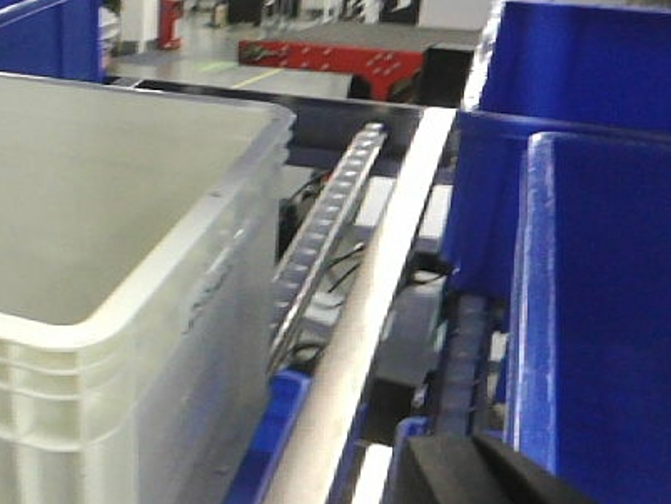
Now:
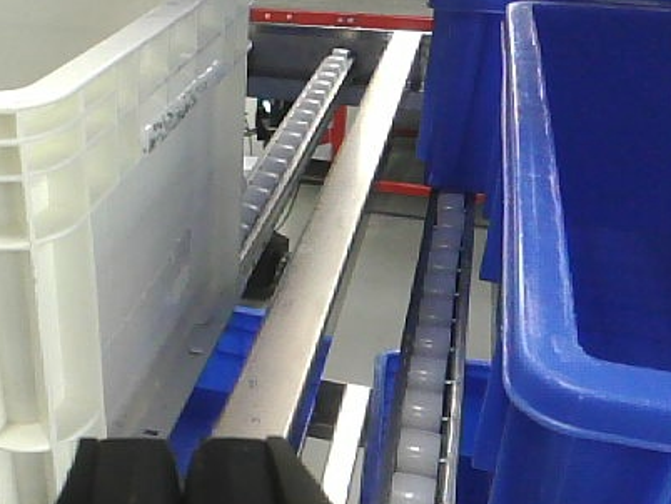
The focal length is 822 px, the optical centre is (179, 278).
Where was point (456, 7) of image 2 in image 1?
[481, 130]
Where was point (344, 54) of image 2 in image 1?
[377, 129]
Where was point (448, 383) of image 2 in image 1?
out of view
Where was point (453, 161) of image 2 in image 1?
[475, 267]
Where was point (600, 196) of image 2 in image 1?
[615, 314]
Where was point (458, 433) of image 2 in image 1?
out of view
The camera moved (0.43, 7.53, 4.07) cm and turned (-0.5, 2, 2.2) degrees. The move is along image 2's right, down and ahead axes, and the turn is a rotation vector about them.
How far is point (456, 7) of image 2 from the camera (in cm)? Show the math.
Same point in image 1: (481, 130)
Lens distortion: small
With the camera's turn undone = (481, 130) rotated by (0.5, -2, -2.2) degrees = (443, 114)
Parallax in y = 114 - 7 = 107 px
Pixels from centre = 114 - 278 = -164 px
Depth = (focal length * move down - pixels from centre * move ahead) / parallax = (822 * 7.53 - (-164) * 4.07) / 107 = (6189.66 - (-667.48)) / 107 = 6857.14 / 107 = 64.1 cm
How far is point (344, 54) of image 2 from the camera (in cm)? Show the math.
Same point in image 1: (377, 129)
Lens distortion: small
With the camera's turn undone = (377, 129) rotated by (0.5, -2, -2.2) degrees = (341, 116)
Parallax in y = 116 - 54 = 62 px
Pixels from centre = 116 - 278 = -162 px
Depth = (focal length * move down - pixels from centre * move ahead) / parallax = (822 * 7.53 - (-162) * 4.07) / 62 = (6189.66 - (-659.34)) / 62 = 6849 / 62 = 110.5 cm
